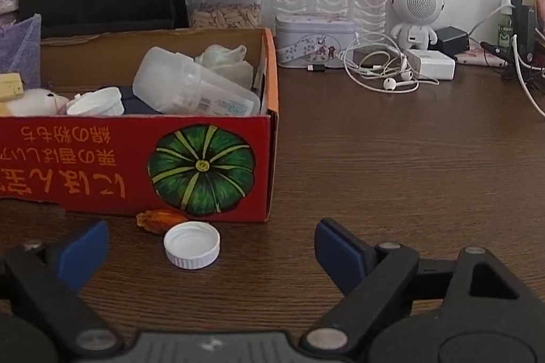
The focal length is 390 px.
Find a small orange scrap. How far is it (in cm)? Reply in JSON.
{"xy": [160, 218], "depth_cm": 22.2}
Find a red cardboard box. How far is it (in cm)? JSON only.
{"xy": [55, 167], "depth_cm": 22.5}
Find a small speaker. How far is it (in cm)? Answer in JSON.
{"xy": [415, 9], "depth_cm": 51.3}
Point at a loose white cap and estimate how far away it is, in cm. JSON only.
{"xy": [191, 245], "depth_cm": 20.4}
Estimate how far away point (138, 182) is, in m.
0.222
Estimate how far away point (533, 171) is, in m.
0.252
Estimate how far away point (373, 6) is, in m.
0.536
